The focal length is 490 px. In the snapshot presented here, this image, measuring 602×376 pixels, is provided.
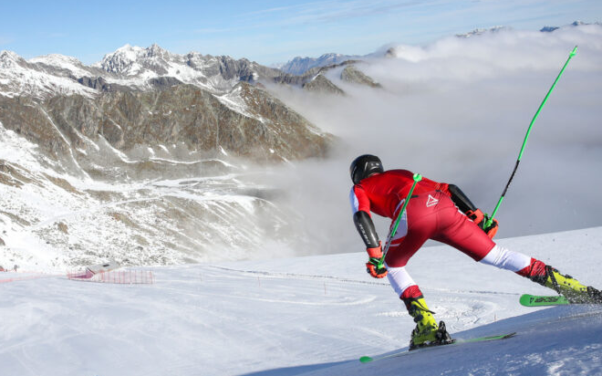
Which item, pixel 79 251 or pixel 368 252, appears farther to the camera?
pixel 79 251

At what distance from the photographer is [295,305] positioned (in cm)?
1790

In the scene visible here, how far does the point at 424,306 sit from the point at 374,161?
1.73 metres

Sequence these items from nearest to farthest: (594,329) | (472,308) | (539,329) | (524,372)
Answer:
(524,372)
(594,329)
(539,329)
(472,308)

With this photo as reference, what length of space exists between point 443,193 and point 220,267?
26.7 meters

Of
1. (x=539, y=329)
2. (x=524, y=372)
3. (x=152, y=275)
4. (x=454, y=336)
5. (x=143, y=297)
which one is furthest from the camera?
(x=152, y=275)

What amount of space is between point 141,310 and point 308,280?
8423 millimetres

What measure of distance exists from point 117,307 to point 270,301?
5860mm

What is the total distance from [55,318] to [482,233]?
52.3 feet

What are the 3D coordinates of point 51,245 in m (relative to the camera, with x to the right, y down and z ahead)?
(-37.67, 8.79, 70.49)

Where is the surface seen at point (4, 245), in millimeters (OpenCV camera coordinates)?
(-39507, 7625, 61658)

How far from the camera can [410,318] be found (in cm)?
1423

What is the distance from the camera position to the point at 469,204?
5.59 meters

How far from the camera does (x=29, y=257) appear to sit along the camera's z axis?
6147 cm

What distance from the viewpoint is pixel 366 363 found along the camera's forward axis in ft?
18.2

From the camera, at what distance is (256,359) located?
1188 cm

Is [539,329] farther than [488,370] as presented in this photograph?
Yes

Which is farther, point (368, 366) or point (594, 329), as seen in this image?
point (368, 366)

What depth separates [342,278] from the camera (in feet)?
74.9

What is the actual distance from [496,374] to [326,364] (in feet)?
26.5

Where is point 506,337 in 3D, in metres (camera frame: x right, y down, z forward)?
(1.93, 1.42, 4.73)

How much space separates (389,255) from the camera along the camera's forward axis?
5.46 meters

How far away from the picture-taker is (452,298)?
1716 centimetres
